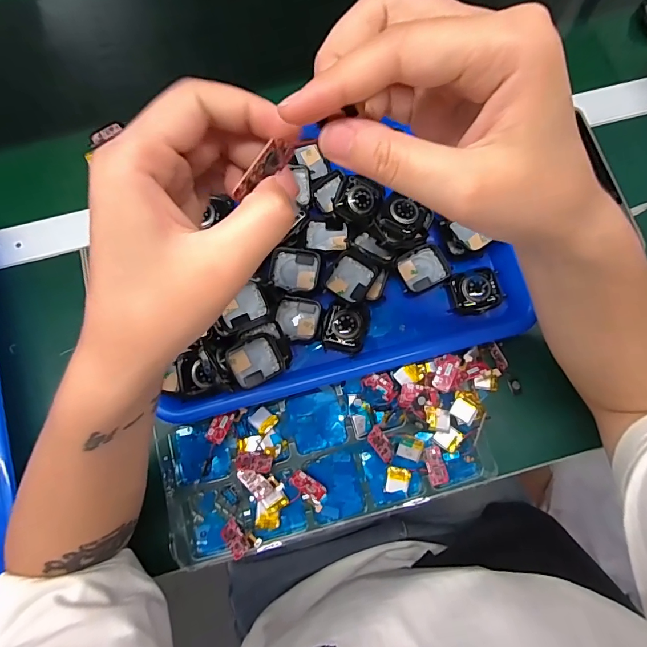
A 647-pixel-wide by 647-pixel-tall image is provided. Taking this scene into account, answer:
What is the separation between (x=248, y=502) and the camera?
1.098ft

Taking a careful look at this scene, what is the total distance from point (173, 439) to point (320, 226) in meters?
0.224

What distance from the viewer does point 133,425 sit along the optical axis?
0.206m

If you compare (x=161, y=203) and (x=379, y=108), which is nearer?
(x=161, y=203)

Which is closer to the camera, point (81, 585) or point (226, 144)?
point (226, 144)

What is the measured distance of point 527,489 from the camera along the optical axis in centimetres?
70.1

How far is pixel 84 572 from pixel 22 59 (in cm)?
176.3

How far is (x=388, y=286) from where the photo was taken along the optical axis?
352 millimetres

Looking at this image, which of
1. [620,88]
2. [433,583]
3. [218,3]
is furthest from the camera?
[218,3]

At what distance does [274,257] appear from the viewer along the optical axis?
34.7 centimetres

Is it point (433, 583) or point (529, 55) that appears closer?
point (529, 55)

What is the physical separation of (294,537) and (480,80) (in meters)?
0.320

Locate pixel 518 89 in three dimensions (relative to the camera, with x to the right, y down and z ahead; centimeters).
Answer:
(6.4, -7.6, 13.3)

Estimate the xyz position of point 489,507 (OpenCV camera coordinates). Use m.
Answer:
(0.188, 0.209, 0.463)

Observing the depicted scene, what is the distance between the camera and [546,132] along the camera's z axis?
0.143m

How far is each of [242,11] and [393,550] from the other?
65.5cm

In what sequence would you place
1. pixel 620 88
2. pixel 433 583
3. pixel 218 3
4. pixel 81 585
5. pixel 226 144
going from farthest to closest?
pixel 218 3 > pixel 620 88 > pixel 433 583 > pixel 81 585 > pixel 226 144

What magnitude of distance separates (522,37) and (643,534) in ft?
0.928

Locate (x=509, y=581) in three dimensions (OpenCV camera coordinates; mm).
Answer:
(128, 178, 281)

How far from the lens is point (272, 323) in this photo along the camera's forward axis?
1.098 feet

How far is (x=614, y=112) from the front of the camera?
41.6cm

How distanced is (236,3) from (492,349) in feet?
1.642

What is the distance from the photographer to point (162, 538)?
12.78 inches
